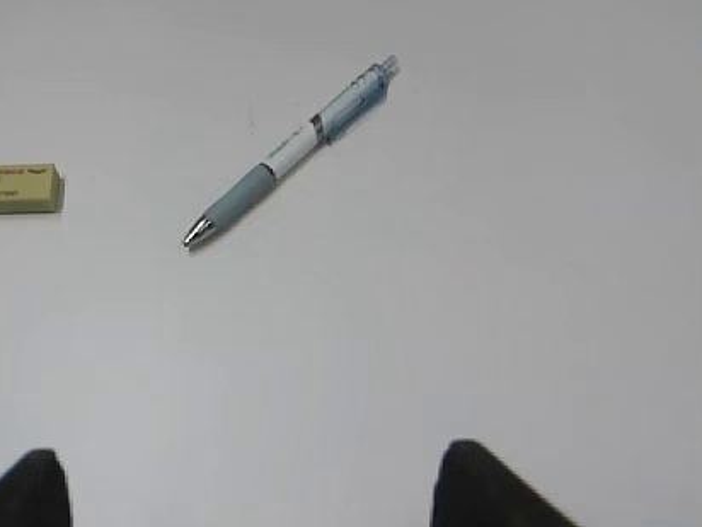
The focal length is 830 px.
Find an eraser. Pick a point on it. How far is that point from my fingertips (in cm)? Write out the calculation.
Where the fingertips would meet: pixel (254, 512), depth ≈ 12.1 cm
Eraser: pixel (17, 188), depth ≈ 38.6 cm
Forward = object depth - fingertip depth = 38.6 - 12.1 = 26.5 cm
Right of the fingertips ≈ -11.1 cm
Down from the fingertips ≈ -9.4 cm
Straight-line distance = √(forward² + right² + down²) = √(26.5² + (-11.1)² + (-9.4)²) = 30.2 cm
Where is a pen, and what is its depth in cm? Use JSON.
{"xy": [367, 92], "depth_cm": 40.4}
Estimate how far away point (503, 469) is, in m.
0.11
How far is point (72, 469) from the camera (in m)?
0.34
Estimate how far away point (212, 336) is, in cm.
35.8
